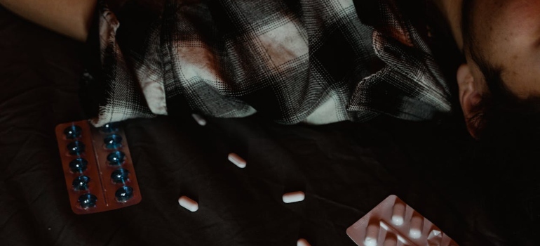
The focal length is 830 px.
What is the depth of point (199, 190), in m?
0.700
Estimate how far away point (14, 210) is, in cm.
67.4
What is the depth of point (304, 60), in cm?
72.3
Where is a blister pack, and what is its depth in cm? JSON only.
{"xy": [97, 167], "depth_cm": 70.8}
